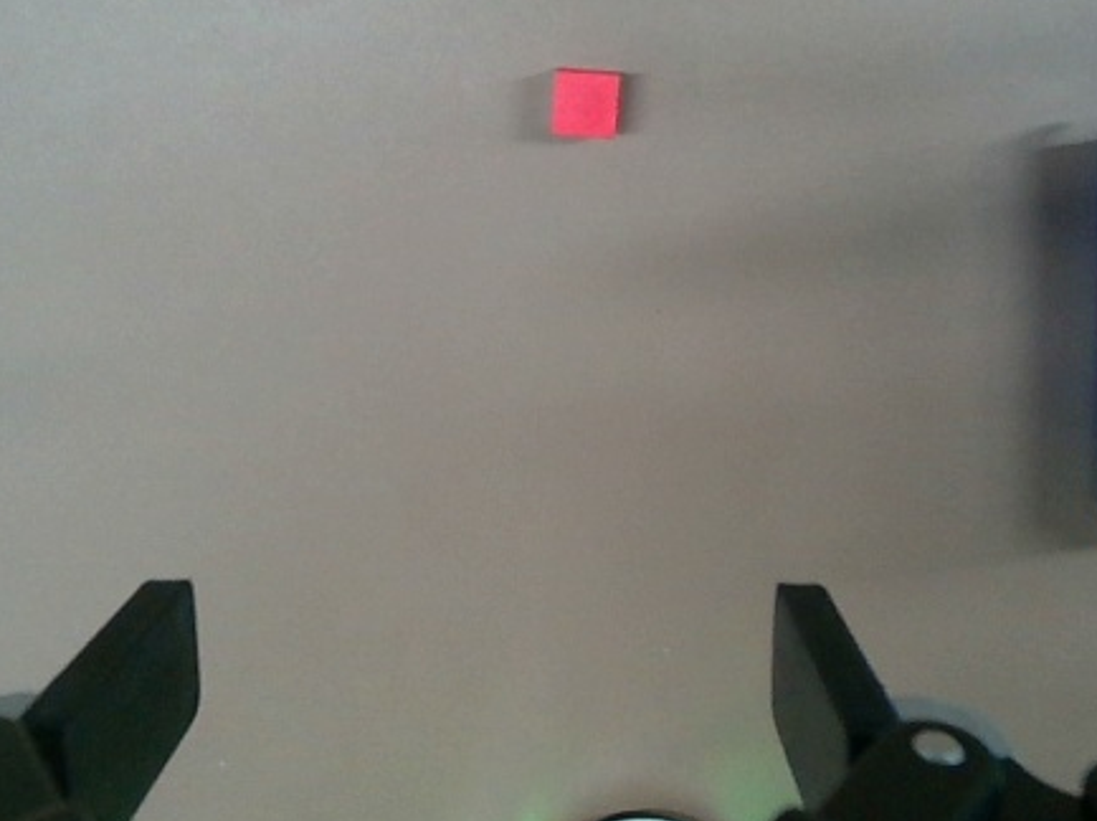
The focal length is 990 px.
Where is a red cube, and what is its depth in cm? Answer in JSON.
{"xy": [583, 95], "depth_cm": 53.9}
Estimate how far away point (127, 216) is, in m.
0.584
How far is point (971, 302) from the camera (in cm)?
59.0
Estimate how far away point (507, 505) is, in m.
0.628
